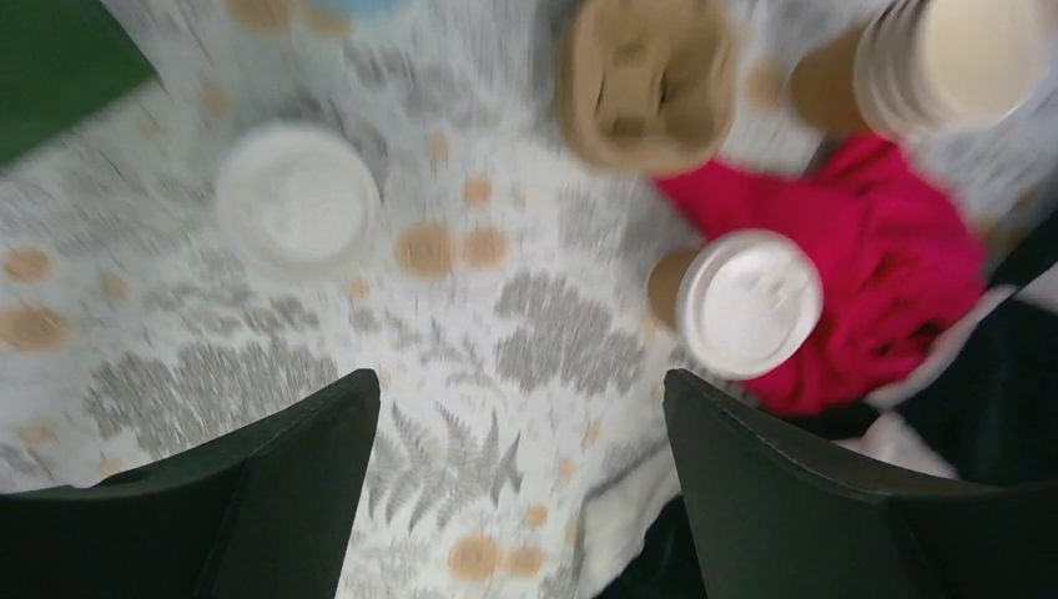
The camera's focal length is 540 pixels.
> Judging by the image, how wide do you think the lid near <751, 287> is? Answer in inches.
3.5 in
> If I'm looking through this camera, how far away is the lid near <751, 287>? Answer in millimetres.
322 mm
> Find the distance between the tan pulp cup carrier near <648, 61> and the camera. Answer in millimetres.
351 mm
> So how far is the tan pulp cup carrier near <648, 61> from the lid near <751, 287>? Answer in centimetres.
16.2 cm
